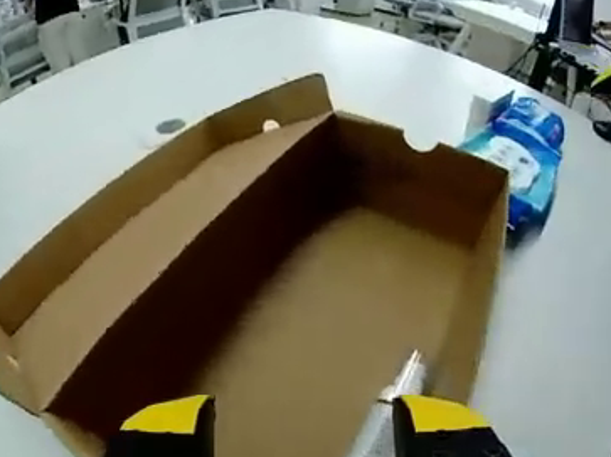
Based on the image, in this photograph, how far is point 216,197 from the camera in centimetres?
22.6

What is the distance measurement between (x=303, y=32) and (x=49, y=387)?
888mm

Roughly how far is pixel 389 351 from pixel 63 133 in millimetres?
547

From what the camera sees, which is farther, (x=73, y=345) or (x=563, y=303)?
(x=563, y=303)

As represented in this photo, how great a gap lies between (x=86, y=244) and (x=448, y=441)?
29.6cm

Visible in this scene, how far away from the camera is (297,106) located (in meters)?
0.306

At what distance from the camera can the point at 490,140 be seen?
372mm

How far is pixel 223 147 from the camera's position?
1.240 feet

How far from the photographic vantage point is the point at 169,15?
7.012ft

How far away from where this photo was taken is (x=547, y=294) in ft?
0.867

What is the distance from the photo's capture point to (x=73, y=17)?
1819mm

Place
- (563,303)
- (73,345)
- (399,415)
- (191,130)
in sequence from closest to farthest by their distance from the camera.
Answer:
(399,415) < (73,345) < (563,303) < (191,130)

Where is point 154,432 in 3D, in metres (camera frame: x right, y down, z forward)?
(-0.041, 0.054, 0.077)

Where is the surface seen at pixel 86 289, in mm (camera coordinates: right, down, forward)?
(-143, 39, 198)

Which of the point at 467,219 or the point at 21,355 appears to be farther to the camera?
the point at 467,219

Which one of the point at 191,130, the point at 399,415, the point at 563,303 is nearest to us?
the point at 399,415

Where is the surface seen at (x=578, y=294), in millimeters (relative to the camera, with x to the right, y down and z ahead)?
(261, 60, 263)

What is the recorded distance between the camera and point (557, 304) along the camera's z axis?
0.256 m

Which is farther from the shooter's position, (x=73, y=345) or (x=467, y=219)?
(x=467, y=219)

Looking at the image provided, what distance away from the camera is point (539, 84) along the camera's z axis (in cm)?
79.6

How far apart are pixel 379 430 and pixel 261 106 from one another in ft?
0.949

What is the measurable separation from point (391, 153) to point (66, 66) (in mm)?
2809

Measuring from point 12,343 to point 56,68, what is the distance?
2778mm
